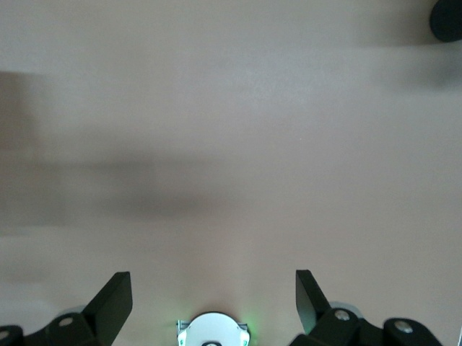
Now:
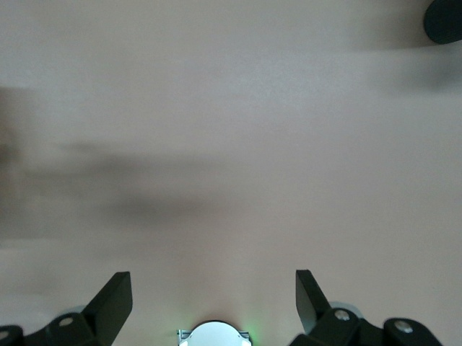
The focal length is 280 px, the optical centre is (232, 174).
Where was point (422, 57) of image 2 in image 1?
[427, 55]
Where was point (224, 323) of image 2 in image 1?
[223, 314]
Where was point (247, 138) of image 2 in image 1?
[251, 130]
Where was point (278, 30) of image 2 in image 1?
[285, 24]
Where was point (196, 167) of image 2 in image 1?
[200, 159]
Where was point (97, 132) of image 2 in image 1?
[102, 121]
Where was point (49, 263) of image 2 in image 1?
[50, 251]
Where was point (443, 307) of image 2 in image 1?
[439, 303]
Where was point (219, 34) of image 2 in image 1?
[226, 27]
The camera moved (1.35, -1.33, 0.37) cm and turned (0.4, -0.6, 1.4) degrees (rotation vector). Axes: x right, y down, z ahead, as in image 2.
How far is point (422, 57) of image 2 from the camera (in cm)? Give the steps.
Match in image 1: (427, 55)
Lens distortion: small
Corrected for the turn = (427, 55) rotated by (-0.4, 0.6, -1.4) degrees = (428, 52)
Shift in x = 428 - 422 = 6 px, too small to triangulate
Estimated depth: about 58.3 cm
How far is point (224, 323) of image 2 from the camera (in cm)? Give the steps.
Match in image 1: (223, 314)
Lens distortion: small
Corrected for the turn = (223, 314) rotated by (-0.4, 0.6, -1.4) degrees = (229, 317)
Shift in y = 317 - 323 = -6 px, too small to triangulate
Estimated depth: about 72.1 cm
